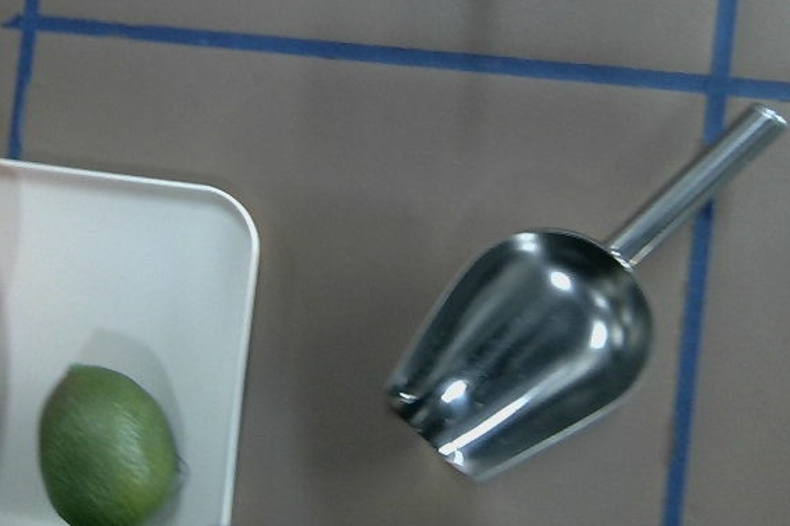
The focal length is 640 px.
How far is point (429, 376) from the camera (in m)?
0.34
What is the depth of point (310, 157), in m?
0.37
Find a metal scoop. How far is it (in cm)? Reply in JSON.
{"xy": [535, 342], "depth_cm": 32.7}
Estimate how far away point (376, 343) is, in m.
0.37
